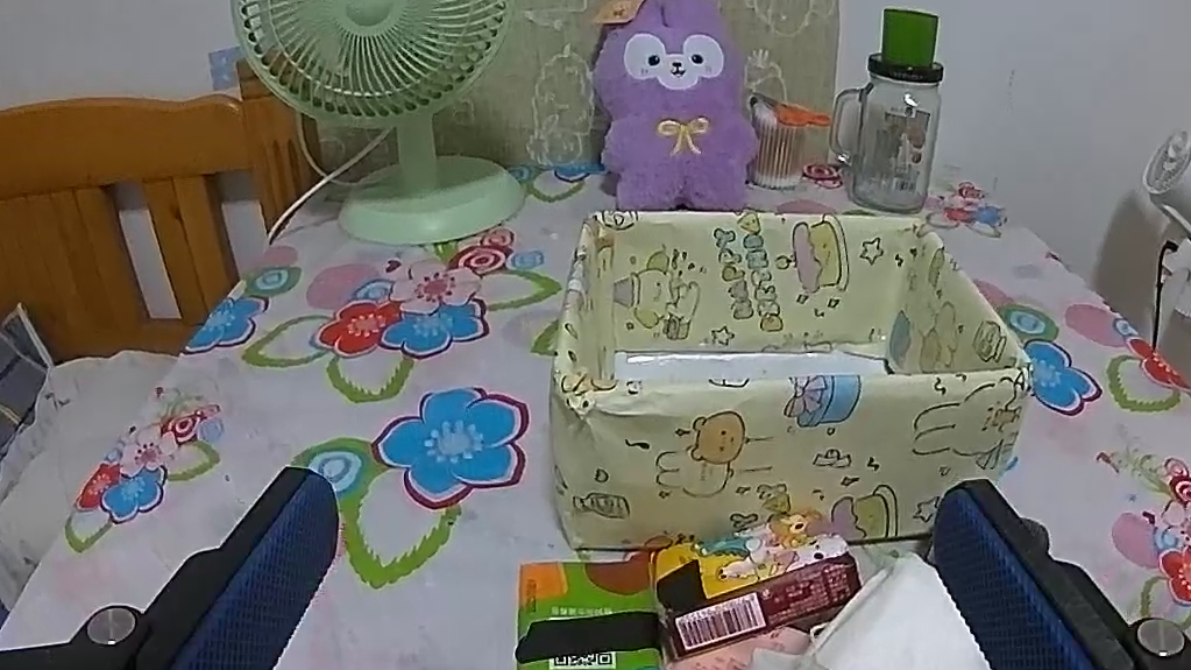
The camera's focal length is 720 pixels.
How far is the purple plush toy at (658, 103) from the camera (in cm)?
65.9
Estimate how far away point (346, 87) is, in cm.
48.7
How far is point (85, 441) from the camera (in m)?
0.457
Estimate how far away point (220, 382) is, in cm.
40.6
